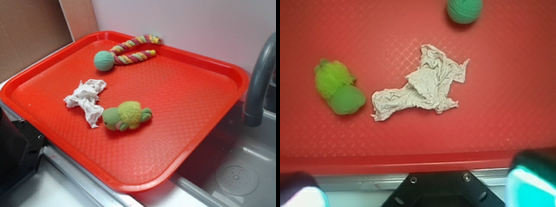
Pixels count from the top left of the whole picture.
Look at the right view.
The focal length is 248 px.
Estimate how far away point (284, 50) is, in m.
0.300
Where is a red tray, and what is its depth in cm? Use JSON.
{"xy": [298, 7], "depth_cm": 30.5}
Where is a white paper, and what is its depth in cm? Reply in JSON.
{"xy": [421, 86], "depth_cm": 27.0}
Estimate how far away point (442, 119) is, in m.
0.295
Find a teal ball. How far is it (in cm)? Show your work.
Pixel: (464, 5)
Endpoints: (447, 5), (482, 5)
Span in the image = 482 − 447 = 35 px
Actual span ≈ 4.0 cm
Distance = focal length × actual span ÷ span in the image = 248 × 4.0 ÷ 35 = 28.3 cm
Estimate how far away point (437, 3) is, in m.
0.306
